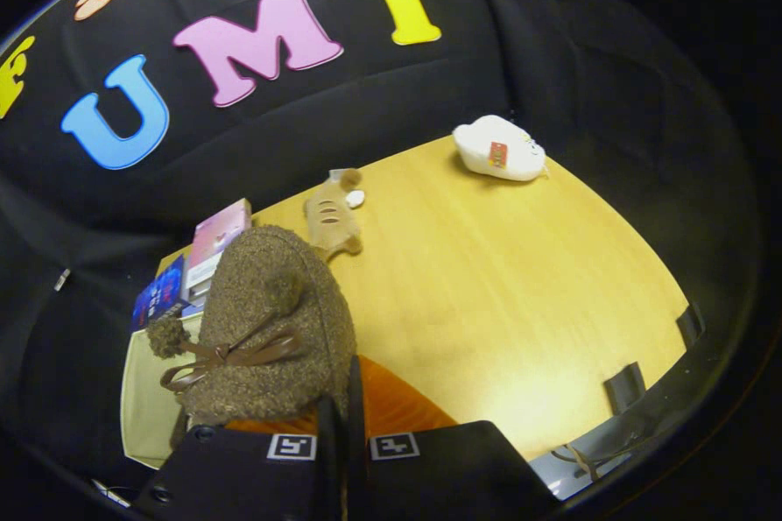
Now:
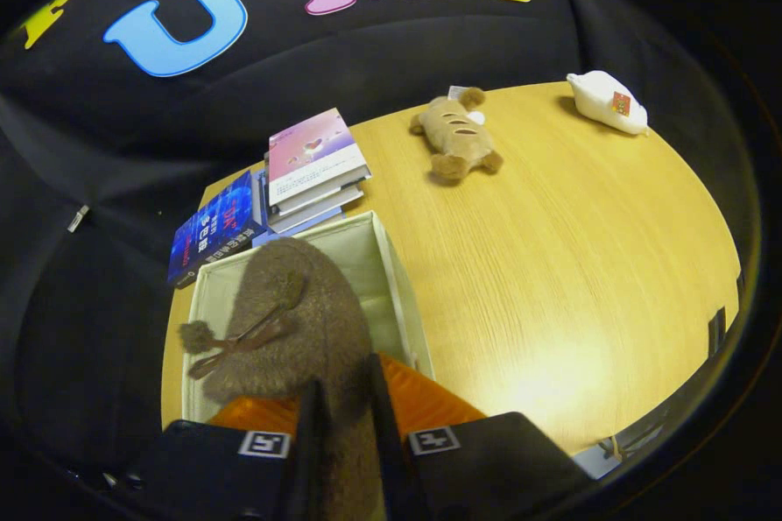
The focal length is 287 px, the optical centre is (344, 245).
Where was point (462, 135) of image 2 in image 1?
[326, 224]
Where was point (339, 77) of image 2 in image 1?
[252, 162]
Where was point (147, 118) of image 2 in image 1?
[108, 201]
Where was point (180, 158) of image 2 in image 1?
[139, 233]
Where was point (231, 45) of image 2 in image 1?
[160, 143]
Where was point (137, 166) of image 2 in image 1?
[105, 238]
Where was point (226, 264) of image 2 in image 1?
[143, 336]
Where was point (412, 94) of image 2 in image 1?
[318, 170]
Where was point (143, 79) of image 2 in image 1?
[98, 170]
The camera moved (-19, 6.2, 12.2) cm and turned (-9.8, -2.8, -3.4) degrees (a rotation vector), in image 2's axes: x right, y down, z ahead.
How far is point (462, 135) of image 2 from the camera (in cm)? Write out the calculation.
Same point in image 1: (326, 224)
Lens distortion: too large to triangulate
Depth ≈ 39.5 cm
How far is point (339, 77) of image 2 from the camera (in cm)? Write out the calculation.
Same point in image 1: (252, 162)
Lens distortion: too large to triangulate
Depth ≈ 56.6 cm
